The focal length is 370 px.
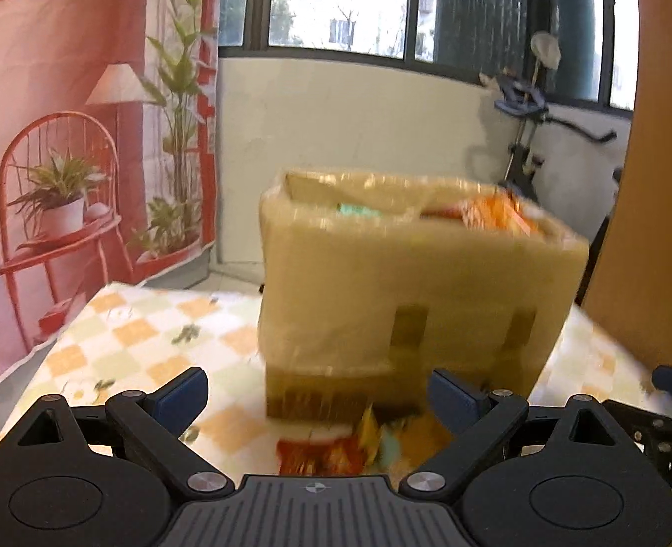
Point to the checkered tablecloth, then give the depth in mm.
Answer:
(134,341), 436 mm

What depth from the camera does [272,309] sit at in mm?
291

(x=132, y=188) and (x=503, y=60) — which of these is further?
(x=503, y=60)

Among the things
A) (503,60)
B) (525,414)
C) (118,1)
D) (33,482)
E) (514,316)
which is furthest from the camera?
(503,60)

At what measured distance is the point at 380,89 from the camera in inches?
60.33

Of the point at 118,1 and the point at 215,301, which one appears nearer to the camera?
the point at 215,301

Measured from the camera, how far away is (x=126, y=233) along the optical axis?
104.3 centimetres

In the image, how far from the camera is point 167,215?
1209 millimetres

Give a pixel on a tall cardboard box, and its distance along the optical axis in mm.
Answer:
[403, 291], 285 mm

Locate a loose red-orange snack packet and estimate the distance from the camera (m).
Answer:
(343,446), 0.320 m

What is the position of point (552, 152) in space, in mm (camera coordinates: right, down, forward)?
(1020, -572, 1460)

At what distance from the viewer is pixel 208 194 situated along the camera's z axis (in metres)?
1.402

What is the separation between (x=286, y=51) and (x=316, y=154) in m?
0.527

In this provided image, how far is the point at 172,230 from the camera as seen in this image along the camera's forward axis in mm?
1249

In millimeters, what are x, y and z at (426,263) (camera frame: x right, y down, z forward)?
(68, -8, 274)

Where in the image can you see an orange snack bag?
(497,212)

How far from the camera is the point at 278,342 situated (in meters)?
0.304

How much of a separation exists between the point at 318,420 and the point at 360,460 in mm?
69

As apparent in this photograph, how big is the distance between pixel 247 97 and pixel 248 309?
127.4 cm

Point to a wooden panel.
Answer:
(671, 147)

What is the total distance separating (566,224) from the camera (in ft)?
4.612

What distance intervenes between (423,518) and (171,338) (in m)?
0.472

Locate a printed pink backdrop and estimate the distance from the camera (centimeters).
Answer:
(50, 147), 69.4 centimeters
